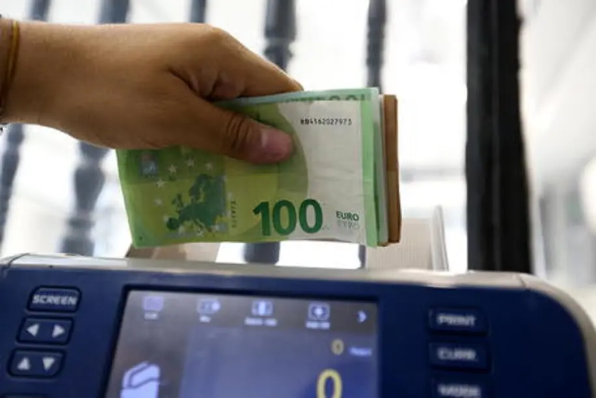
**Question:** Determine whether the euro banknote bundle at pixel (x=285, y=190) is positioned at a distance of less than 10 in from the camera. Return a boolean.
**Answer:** False

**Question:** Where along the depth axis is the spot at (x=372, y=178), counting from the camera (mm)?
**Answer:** About 536 mm from the camera.

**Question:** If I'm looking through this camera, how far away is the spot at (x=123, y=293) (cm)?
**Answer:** About 50.1 cm from the camera.

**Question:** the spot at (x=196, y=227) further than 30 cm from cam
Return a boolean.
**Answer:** True

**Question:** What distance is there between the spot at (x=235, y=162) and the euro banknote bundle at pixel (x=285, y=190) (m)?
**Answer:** Roughly 0.032 m in a straight line.

